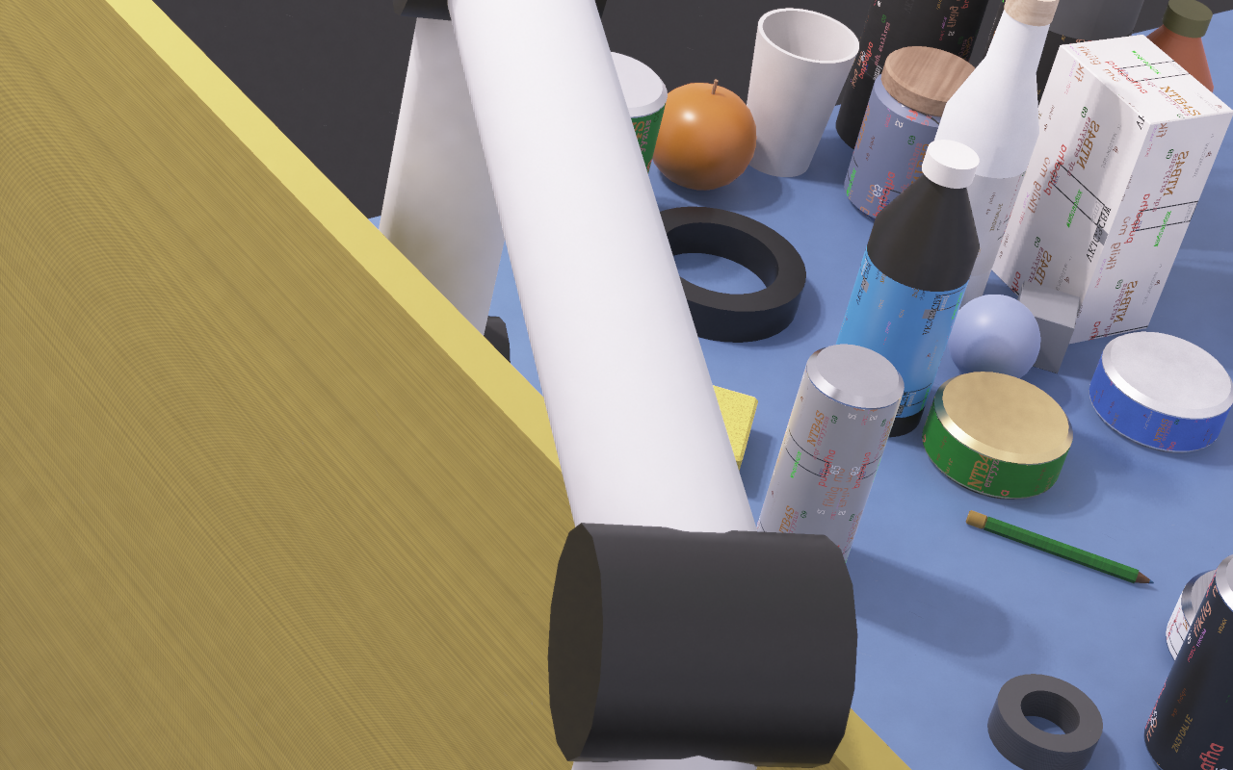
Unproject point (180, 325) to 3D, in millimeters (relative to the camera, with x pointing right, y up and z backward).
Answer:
(-199, 27, -1184)

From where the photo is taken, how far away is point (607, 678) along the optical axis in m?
0.745

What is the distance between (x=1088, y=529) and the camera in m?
1.515

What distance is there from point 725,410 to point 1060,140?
0.309 metres

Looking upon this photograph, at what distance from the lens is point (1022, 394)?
5.081 ft

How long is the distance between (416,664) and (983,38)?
246.5 centimetres

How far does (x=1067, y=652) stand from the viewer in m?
1.424

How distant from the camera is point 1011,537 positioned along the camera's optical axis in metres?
1.489

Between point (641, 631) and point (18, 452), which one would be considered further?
point (18, 452)

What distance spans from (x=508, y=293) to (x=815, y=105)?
270 mm

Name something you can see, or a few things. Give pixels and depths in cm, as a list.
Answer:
- cup [796,86]: 170.4 cm
- cube [1051,321]: 161.5 cm

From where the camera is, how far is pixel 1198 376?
160.1 cm

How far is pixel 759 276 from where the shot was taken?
1.653 meters

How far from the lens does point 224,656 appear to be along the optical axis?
4.041 feet

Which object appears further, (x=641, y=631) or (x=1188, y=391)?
(x=1188, y=391)

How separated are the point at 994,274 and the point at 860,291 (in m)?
0.233

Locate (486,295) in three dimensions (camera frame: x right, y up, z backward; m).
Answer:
(-0.056, 0.039, -1.125)

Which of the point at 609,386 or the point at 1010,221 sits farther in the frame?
the point at 1010,221
